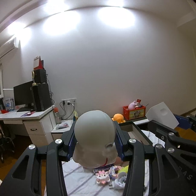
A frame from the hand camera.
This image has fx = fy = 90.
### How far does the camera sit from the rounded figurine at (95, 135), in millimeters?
Approximately 73 millimeters

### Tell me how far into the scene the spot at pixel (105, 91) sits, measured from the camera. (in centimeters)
Approximately 143.9 centimeters

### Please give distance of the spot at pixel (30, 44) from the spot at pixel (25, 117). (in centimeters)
Approximately 139.5 centimeters

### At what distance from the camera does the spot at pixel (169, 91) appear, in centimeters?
Approximately 152.2 centimeters

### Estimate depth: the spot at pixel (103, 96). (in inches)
Approximately 57.1 inches

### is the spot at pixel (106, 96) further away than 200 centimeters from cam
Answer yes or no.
No

